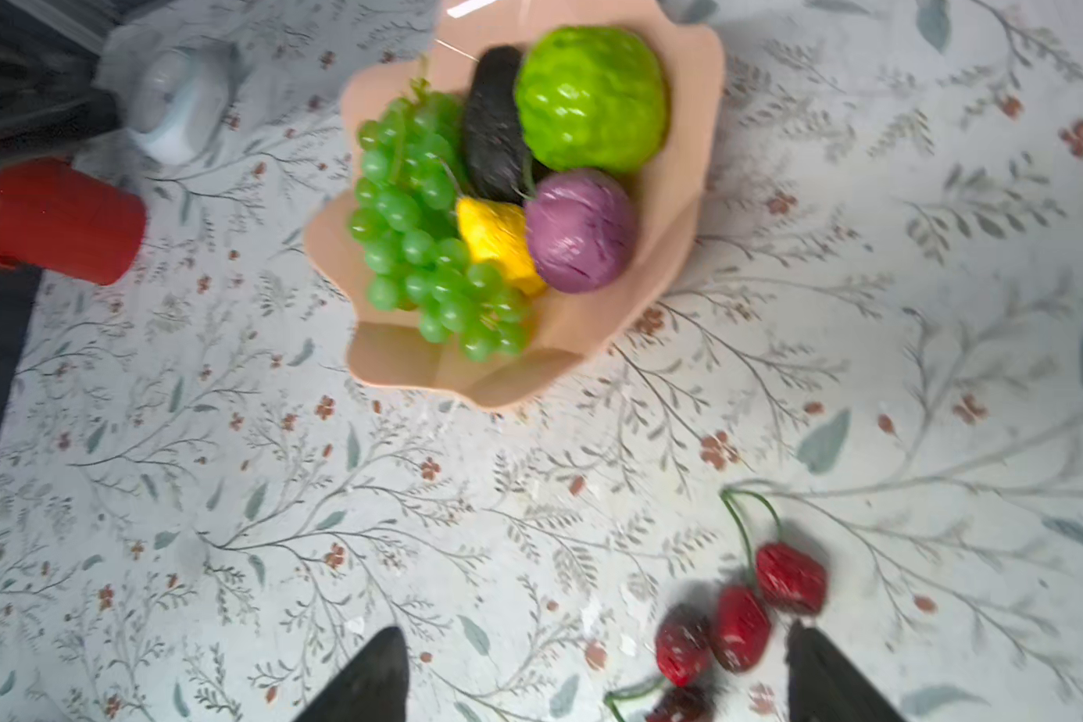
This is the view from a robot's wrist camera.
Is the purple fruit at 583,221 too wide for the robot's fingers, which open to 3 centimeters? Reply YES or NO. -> YES
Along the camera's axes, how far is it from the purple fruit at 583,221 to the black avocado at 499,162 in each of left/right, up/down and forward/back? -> 4.8 centimeters left / 4.2 centimeters up / 4.6 centimeters forward
